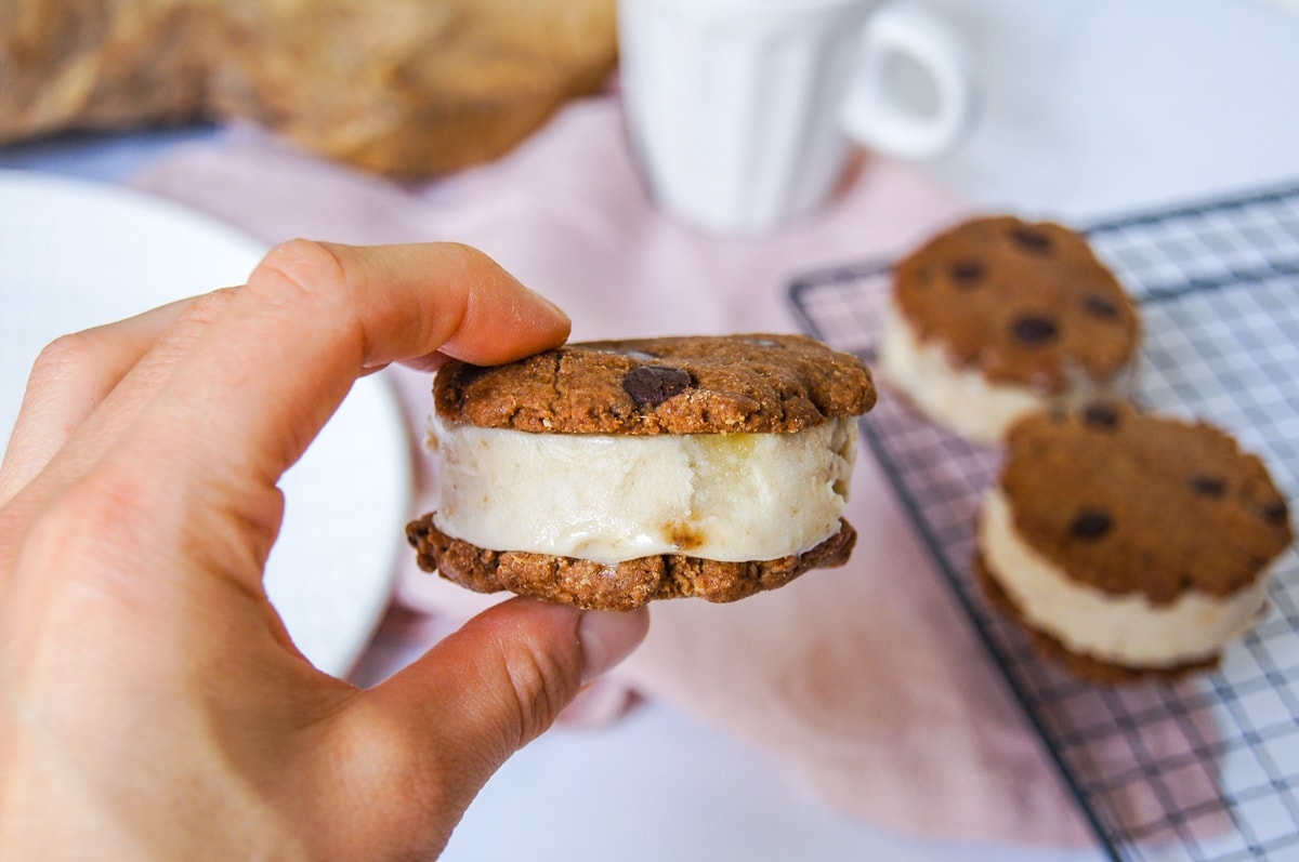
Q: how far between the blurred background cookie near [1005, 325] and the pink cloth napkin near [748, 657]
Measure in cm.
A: 11.6 cm.
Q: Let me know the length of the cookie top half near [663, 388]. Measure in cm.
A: 6.5 cm.
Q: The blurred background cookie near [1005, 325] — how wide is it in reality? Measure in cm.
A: 6.6 cm.
